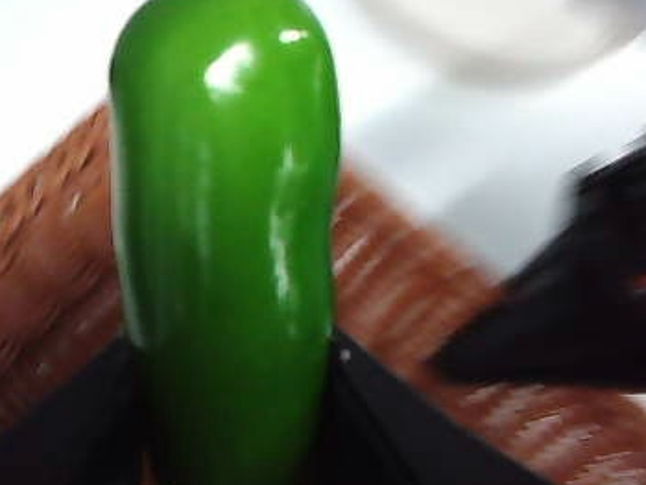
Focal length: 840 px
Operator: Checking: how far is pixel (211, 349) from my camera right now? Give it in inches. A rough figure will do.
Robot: 4 in.
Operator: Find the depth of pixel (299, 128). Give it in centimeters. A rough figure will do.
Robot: 9 cm.
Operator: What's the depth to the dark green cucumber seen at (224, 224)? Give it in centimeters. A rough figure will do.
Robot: 9 cm.
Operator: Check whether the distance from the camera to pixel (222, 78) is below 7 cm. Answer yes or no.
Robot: No.
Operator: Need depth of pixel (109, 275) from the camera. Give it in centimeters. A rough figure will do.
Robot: 43 cm.
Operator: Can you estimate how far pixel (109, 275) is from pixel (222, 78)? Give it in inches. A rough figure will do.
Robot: 14 in.
